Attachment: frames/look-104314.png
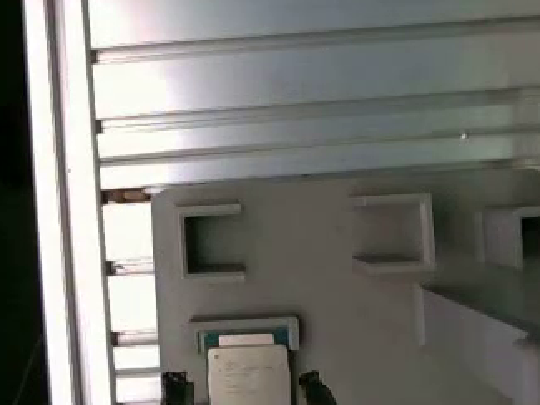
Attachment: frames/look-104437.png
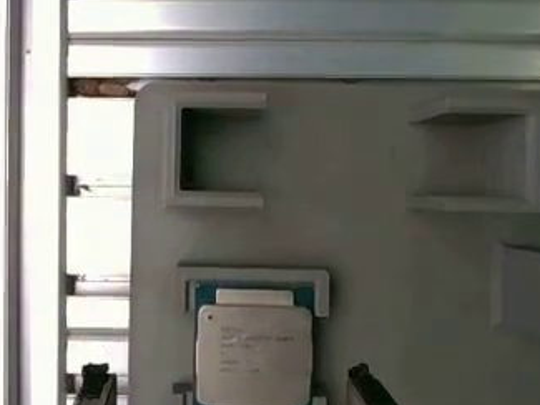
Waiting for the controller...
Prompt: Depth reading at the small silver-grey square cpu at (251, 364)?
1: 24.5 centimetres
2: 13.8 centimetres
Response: 1

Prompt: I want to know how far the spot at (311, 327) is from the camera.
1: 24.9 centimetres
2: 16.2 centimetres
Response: 1

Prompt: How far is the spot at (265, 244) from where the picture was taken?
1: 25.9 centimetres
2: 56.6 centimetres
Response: 1

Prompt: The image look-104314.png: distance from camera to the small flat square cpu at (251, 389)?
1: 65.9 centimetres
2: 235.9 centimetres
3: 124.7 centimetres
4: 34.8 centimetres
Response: 4

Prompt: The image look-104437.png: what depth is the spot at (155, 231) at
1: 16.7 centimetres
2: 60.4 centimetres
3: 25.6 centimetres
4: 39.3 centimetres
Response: 3

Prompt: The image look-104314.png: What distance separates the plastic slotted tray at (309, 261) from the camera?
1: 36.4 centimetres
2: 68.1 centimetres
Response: 1

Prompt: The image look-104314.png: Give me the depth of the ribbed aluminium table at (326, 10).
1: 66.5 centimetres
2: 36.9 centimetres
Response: 2

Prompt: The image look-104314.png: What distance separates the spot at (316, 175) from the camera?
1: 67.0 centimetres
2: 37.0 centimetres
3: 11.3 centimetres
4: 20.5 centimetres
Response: 2

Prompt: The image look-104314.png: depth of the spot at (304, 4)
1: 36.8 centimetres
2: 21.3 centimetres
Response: 1

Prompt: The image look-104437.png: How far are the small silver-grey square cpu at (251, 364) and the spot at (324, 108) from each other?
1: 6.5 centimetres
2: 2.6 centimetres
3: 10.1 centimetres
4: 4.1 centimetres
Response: 3

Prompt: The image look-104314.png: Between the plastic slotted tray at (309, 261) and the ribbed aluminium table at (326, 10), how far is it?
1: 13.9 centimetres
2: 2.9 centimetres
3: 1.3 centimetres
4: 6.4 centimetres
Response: 1

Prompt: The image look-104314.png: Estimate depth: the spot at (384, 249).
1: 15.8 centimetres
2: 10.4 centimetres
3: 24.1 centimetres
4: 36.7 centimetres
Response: 4

